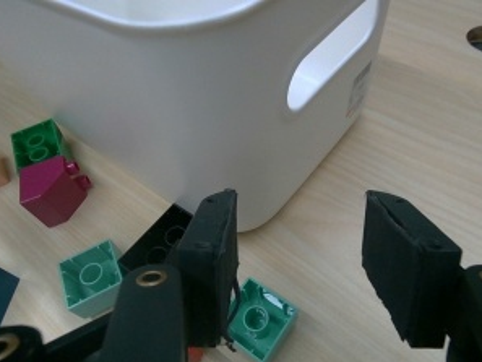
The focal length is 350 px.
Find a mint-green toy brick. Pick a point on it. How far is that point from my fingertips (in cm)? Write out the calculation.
Where the fingertips would meet: pixel (298, 215), depth: about 11.2 cm
Mint-green toy brick: pixel (262, 320), depth: about 18.8 cm
Forward = object depth - fingertip depth = 18.8 - 11.2 = 7.6 cm
Right of the fingertips: about -1.3 cm
Down from the fingertips: about 6.1 cm
Total distance = sqrt(forward^2 + right^2 + down^2) = sqrt(7.6^2 + (-1.3)^2 + 6.1^2) = 9.8 cm
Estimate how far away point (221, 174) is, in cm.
16.3
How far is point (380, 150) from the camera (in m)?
0.262
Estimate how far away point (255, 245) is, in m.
0.225
